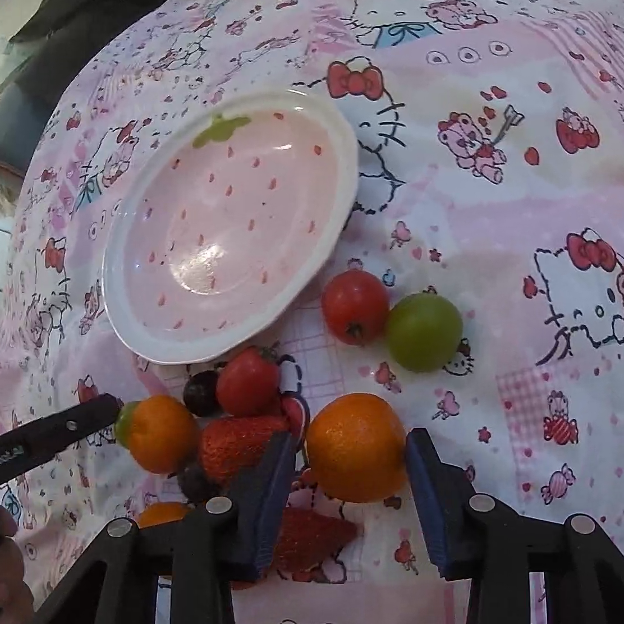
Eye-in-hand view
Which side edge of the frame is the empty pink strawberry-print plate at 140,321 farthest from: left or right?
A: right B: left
A: right
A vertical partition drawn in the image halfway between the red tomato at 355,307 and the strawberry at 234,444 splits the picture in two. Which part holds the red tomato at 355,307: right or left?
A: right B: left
A: right
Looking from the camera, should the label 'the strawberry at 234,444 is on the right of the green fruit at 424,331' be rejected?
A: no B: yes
B: yes
